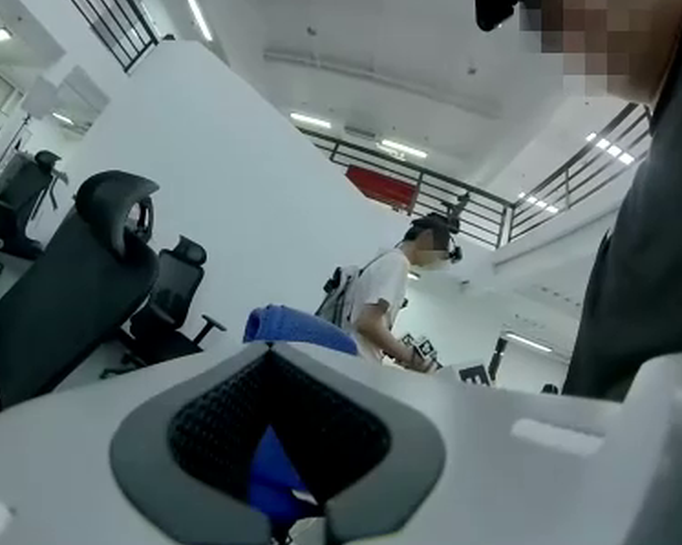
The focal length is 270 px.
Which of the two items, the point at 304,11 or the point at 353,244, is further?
the point at 304,11

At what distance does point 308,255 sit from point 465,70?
16.631 feet

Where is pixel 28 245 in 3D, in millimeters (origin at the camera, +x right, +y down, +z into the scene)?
(-3317, -89, 1796)

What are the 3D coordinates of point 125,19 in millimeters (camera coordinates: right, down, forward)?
(-3097, -3813, 2198)

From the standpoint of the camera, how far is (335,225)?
2.394 meters

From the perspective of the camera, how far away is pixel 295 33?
4682 mm

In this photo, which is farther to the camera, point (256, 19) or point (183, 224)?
point (256, 19)

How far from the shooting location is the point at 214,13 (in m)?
3.420

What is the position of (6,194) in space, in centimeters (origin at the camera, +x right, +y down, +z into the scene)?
(-287.5, -51.9, 123.0)

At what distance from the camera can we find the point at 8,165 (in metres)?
1.403

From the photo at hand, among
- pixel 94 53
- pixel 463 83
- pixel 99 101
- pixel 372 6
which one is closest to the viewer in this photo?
pixel 94 53

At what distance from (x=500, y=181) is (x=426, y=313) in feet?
10.883

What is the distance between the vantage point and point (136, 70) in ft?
8.516

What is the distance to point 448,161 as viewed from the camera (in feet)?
23.677

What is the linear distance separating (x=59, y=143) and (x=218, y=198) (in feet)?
24.643

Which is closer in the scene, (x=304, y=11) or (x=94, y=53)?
(x=94, y=53)

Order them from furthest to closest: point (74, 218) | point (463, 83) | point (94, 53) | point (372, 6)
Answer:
point (463, 83) > point (372, 6) > point (94, 53) > point (74, 218)

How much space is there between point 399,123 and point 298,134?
504.3 centimetres

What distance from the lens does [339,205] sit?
7.936 feet

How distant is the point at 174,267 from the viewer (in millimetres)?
1879

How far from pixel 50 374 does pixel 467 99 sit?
691.8 cm

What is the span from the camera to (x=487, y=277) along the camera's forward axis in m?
4.154

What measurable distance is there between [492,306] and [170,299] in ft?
18.232
